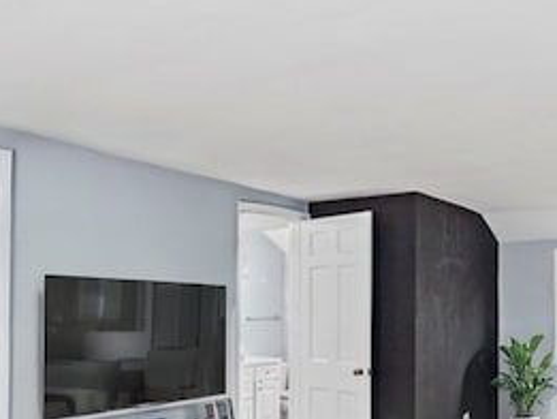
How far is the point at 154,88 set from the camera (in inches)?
117

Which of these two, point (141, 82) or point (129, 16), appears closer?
point (129, 16)

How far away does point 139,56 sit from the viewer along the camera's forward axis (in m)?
2.62

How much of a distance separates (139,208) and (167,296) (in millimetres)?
553

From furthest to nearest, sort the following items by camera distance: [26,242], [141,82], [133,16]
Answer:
[26,242] > [141,82] > [133,16]

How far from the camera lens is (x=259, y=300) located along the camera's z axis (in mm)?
7768

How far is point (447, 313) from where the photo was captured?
212 inches

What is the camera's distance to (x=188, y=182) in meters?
4.61

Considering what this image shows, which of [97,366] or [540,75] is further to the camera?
[97,366]

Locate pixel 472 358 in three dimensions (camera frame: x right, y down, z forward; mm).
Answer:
(1711, 1304, 5754)

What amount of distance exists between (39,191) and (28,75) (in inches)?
41.6

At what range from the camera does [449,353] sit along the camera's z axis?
5.37m

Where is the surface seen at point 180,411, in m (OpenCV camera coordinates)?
(-0.62, 1.30, 4.36)

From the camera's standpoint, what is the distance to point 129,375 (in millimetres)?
3955

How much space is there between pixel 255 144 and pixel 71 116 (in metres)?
0.93

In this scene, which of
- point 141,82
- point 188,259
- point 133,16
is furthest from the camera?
point 188,259

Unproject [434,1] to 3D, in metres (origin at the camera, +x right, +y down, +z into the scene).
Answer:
(0.47, -0.61, 2.07)

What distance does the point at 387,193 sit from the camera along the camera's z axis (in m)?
5.21

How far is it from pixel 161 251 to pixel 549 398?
152 inches

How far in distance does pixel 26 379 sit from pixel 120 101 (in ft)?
5.09

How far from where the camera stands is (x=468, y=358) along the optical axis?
224 inches

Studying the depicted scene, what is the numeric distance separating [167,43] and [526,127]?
182 centimetres

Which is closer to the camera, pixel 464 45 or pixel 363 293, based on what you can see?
pixel 464 45
